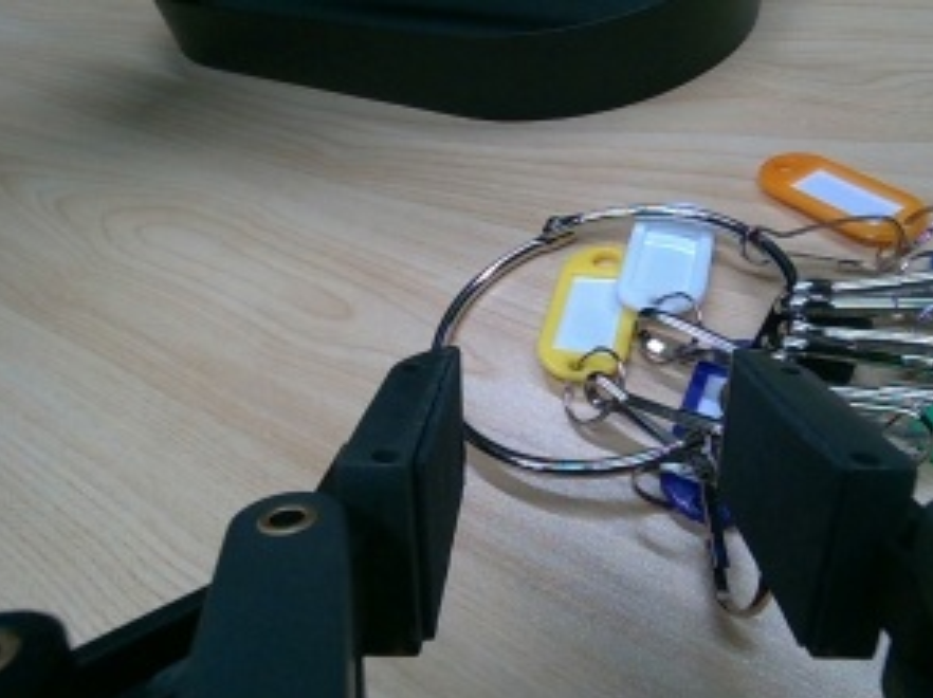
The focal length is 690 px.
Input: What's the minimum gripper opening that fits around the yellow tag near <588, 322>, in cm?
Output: Looks like 2.0 centimeters.
